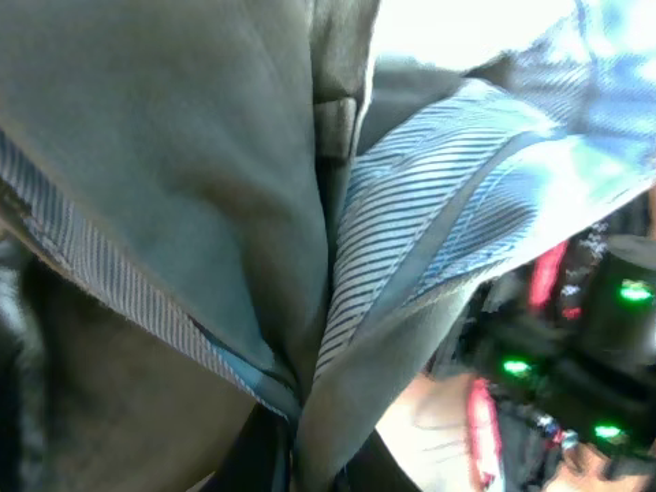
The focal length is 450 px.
Prompt: The surface at (461, 349) — depth in cm? Roughly is fine. Tell me briefly.
Response: Somewhere near 31 cm.

Prompt: If I'm looking through this camera, how far away is the surface at (481, 447) in cm? Roughly is fine. Tell me briefly.
Response: Around 55 cm.

Prompt: How far into the scene is the surface at (582, 368), counting from the camera in cm? Roughly is fine. Tell me briefly.
Response: Close to 26 cm.

Prompt: Can you see whether the surface at (524, 340) or the surface at (280, 421) is farther from the camera? Answer in a sentence.
Response: I'd go with the surface at (524, 340).

Prompt: What's the z-distance of the surface at (652, 433) from the camera in cm? Roughly is fine. Answer in a sentence.
Response: The surface at (652, 433) sits about 23 cm away.

